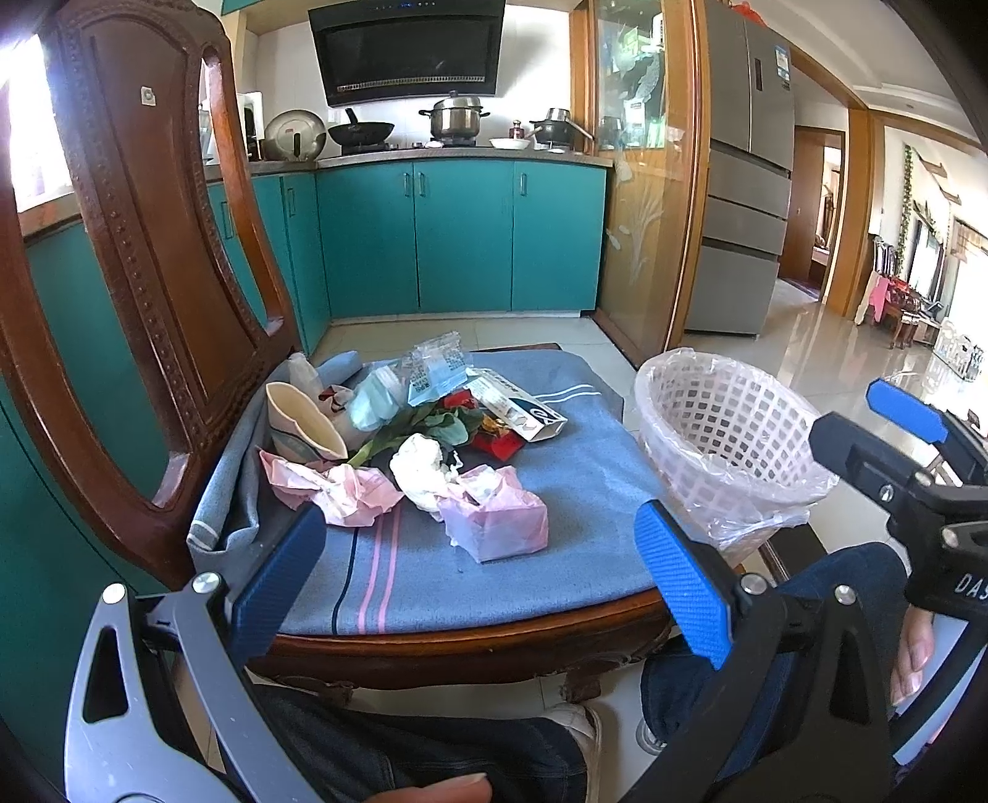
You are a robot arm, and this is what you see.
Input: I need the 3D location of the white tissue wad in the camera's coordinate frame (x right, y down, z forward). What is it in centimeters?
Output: -4.5, 5.9, 30.7
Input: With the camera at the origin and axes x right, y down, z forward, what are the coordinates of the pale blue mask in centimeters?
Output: -8.6, 0.4, 31.7
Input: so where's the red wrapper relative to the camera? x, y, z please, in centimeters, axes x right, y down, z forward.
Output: 1.6, 4.5, 35.8
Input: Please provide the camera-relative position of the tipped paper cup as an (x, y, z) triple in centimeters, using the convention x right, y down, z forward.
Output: -15.4, 2.2, 30.8
